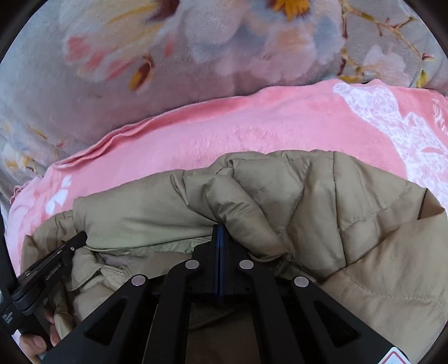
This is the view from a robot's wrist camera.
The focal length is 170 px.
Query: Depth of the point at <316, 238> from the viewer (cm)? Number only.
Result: 7.8
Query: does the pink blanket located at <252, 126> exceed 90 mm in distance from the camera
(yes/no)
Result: Yes
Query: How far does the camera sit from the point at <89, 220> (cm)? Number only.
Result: 12.7
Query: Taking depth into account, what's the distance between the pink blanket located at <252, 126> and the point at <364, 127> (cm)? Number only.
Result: 13.4
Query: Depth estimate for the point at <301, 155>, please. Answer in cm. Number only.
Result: 9.9
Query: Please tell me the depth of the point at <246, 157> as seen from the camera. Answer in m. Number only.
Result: 0.112
